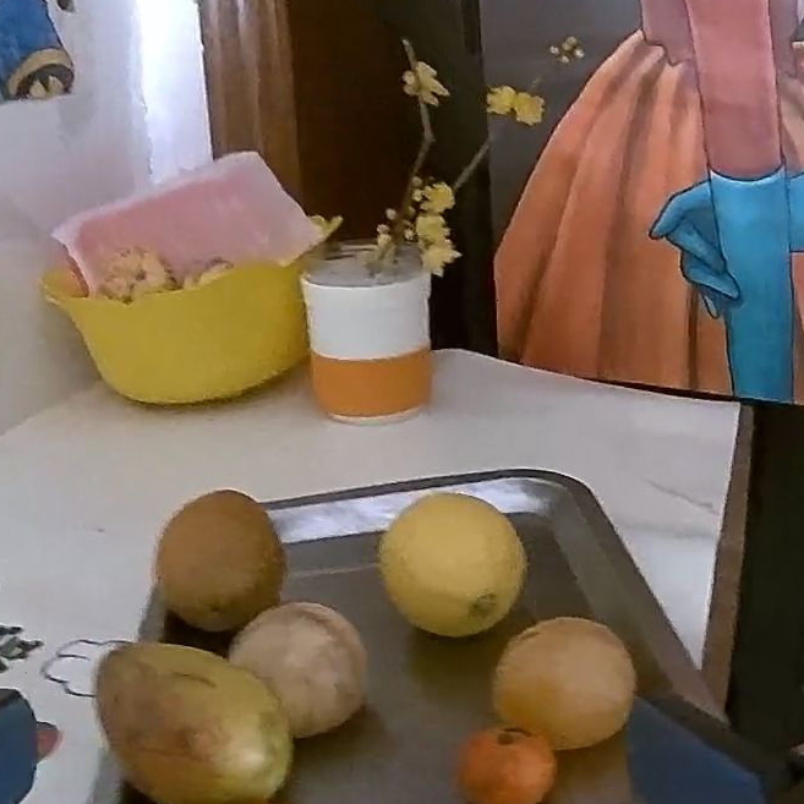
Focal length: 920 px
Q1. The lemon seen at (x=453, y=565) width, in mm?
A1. 59 mm.

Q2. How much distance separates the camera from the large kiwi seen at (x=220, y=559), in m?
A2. 0.371 m.

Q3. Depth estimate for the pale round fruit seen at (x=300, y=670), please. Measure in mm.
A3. 307 mm.

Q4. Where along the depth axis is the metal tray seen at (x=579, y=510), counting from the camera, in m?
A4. 0.416 m.

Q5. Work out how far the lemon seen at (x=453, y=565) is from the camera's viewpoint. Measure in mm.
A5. 340 mm.

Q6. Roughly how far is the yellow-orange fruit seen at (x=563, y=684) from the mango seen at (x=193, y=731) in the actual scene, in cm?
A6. 11.7 cm.

